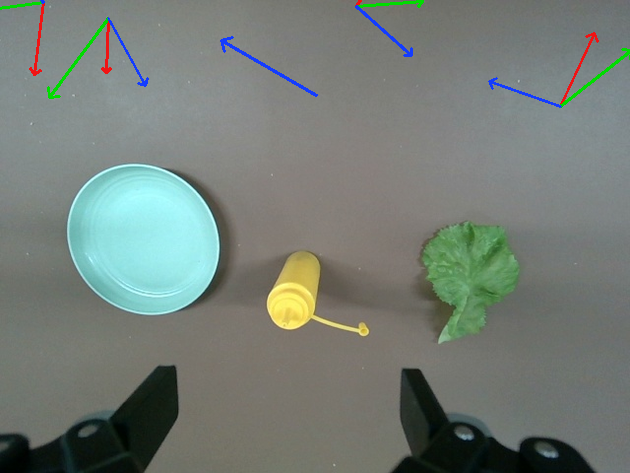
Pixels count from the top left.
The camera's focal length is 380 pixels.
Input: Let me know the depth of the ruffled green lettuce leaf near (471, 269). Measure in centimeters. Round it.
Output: 49cm
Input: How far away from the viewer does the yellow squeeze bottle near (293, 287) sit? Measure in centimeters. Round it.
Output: 37cm
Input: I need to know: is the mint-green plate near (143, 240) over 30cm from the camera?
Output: Yes
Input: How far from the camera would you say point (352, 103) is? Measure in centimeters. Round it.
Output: 46cm
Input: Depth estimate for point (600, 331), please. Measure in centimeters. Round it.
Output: 51cm
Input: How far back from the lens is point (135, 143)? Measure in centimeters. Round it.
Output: 48cm
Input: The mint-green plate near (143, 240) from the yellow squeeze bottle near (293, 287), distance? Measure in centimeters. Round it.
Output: 25cm
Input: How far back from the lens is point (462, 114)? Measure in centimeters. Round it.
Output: 46cm
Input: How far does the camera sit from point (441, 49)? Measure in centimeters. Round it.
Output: 44cm
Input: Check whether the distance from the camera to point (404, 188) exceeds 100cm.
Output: No
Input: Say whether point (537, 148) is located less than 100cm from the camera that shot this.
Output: Yes
